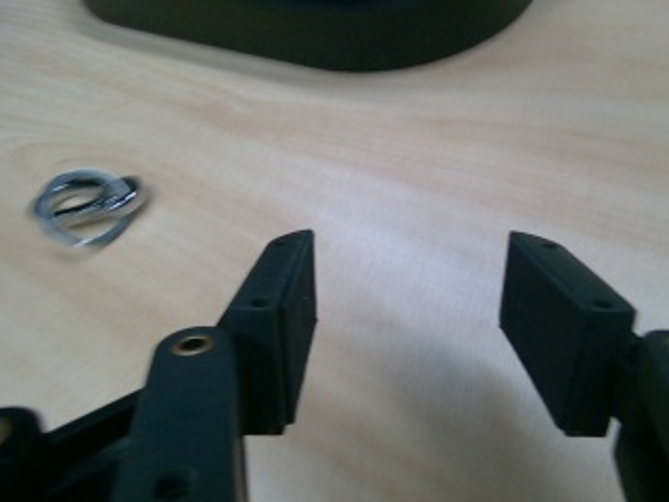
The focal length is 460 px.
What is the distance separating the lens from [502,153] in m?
0.160

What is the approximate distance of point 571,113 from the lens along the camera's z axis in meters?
0.163

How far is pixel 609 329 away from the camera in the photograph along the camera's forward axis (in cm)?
6.7

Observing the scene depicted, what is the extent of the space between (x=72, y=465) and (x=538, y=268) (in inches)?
3.13

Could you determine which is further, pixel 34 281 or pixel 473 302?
pixel 34 281

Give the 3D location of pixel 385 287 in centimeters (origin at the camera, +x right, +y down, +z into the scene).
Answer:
(1.6, 1.2, 14.3)

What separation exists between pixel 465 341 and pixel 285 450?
0.058m

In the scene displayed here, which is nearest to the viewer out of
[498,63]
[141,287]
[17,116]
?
[141,287]

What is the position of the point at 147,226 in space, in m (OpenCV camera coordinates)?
(-0.071, -0.009, 0.181)

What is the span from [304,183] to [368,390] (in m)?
0.083

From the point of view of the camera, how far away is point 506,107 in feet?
0.565

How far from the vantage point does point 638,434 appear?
6.2 cm

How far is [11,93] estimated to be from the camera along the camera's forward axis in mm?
259

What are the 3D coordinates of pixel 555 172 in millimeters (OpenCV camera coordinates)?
(77, -27, 151)

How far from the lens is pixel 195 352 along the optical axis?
6.8cm

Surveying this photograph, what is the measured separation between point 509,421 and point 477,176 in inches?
3.28

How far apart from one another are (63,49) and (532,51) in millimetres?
257

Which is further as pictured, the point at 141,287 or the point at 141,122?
the point at 141,122

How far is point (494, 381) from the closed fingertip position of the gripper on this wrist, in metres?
0.039

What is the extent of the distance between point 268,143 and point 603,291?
0.486 feet

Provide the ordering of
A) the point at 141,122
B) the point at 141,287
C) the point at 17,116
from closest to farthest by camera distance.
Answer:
1. the point at 141,287
2. the point at 141,122
3. the point at 17,116

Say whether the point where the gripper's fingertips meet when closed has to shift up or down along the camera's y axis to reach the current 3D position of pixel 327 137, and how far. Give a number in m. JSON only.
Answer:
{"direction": "up", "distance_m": 0.053}

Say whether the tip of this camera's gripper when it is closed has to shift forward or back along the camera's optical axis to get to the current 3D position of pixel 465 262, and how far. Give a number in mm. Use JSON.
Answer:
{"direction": "forward", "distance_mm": 30}

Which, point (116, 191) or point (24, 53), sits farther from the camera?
point (24, 53)

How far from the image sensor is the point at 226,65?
228 mm

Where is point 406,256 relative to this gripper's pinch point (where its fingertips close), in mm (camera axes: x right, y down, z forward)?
(5, -5, 36)

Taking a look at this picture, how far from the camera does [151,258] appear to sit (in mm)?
172
